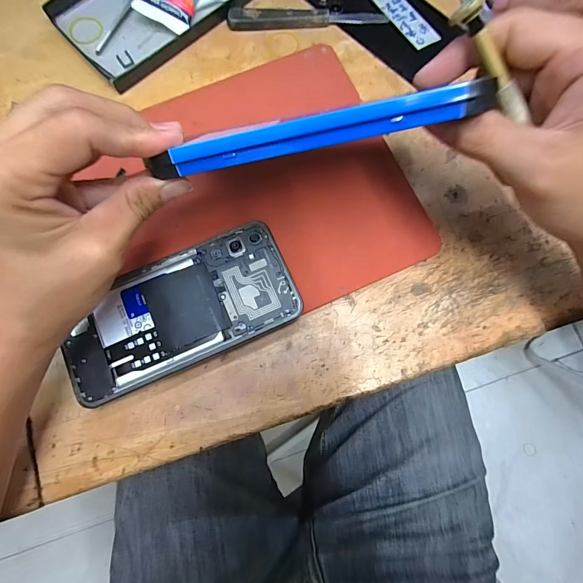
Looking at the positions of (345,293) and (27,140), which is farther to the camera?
(345,293)

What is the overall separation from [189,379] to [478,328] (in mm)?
209

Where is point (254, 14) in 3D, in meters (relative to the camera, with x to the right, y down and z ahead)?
(-0.031, -0.229, 0.291)

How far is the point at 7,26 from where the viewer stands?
292 millimetres

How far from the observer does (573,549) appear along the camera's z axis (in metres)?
0.850

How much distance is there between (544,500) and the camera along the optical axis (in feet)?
2.896

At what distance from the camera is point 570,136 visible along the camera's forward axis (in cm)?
15.6

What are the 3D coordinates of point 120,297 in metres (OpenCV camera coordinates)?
(-0.118, 0.004, 0.241)

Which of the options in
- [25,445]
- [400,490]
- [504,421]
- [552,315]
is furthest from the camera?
[504,421]

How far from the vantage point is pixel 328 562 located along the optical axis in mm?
341

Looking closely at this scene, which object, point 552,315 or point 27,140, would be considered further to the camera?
point 552,315

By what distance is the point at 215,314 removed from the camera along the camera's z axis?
9.49 inches

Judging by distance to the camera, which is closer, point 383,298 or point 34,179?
point 34,179

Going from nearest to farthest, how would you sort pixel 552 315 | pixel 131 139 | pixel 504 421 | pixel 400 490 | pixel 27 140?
pixel 27 140 < pixel 131 139 < pixel 552 315 < pixel 400 490 < pixel 504 421

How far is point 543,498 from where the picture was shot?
88.3 centimetres

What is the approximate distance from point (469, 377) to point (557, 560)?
45.0cm

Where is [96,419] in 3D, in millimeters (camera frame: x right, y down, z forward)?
(-132, 87, 238)

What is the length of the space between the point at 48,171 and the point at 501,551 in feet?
3.795

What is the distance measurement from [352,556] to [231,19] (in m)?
0.499

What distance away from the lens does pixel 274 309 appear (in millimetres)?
242

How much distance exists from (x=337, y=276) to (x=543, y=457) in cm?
96.4

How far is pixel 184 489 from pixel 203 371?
14.3 cm

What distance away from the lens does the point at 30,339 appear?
0.166 metres
